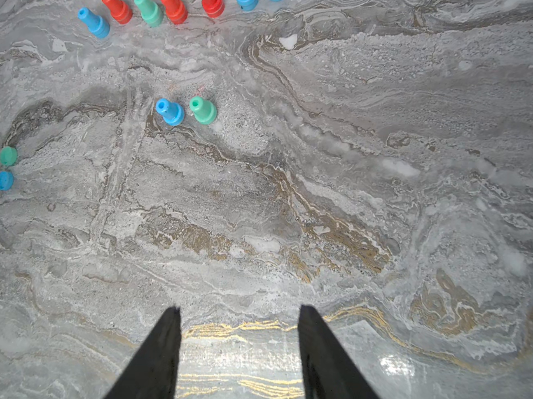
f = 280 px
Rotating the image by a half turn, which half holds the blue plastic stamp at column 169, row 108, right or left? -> Right
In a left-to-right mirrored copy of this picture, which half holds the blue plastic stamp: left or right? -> Right
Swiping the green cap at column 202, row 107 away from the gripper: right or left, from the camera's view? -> Left
